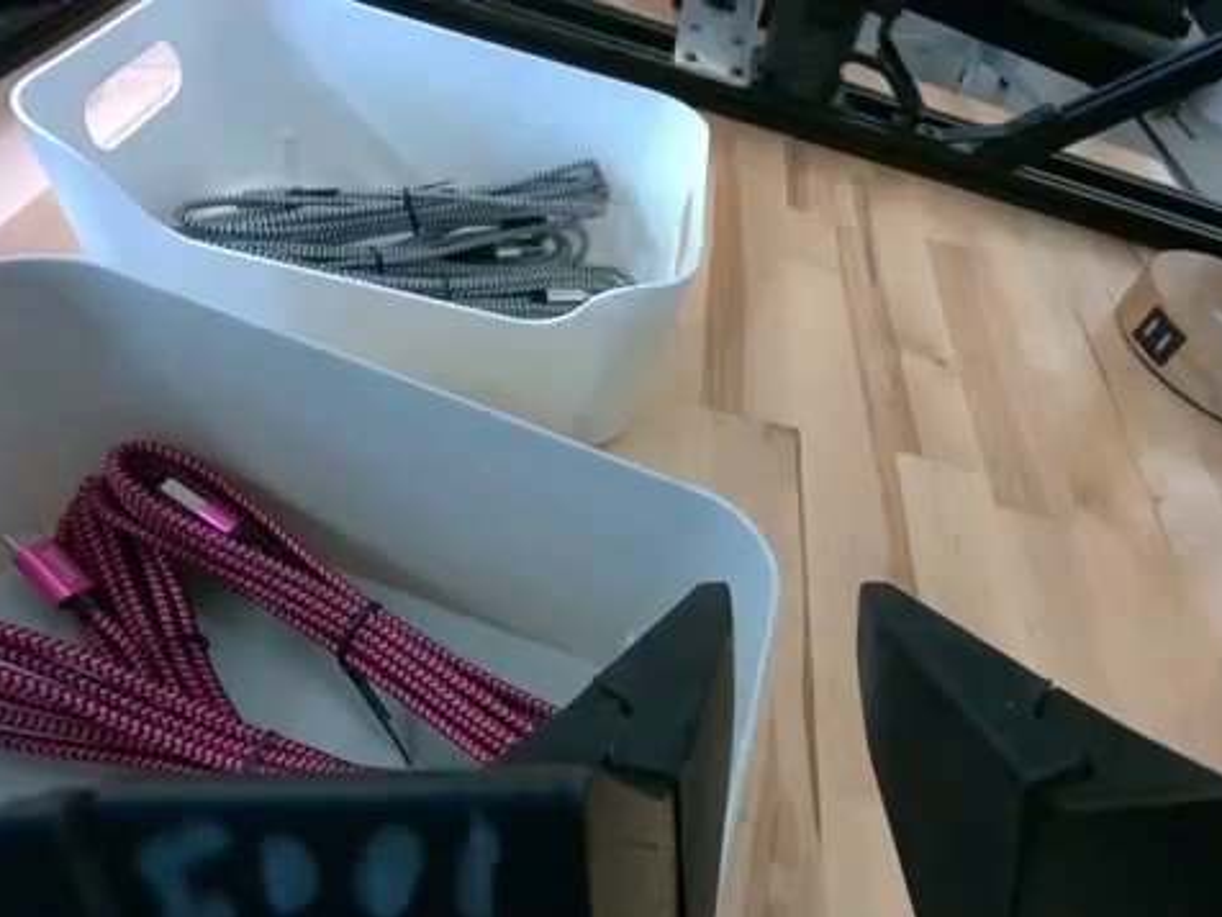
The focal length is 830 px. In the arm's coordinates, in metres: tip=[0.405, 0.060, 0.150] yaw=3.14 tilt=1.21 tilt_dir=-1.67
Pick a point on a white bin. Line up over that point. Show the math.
White bin: at (337, 93)
Where the gripper would land: below the picture
Error right in the picture ≈ -0.161 m
Error up in the picture ≈ 0.294 m
Picture right, in the arm's axes = (cos(yaw), sin(yaw)) = (cos(3.14), sin(3.14)) = (-1.000, 0.002)
Picture up, in the arm's axes = (-sin(yaw), cos(yaw)) = (-0.002, -1.000)
Move = error right · picture right + error up · picture up = -0.161 · (-1.000, 0.002) + 0.294 · (-0.002, -1.000) = (0.160, -0.294) m
New position = tip + move = (0.405, 0.060) + (0.160, -0.294) = (0.565, -0.234) m
Length of the move = √(0.160² + (-0.294)²) = 0.335 m
Lined up before moving (within 0.02 m)? 0.335 ≥ 0.02, so no
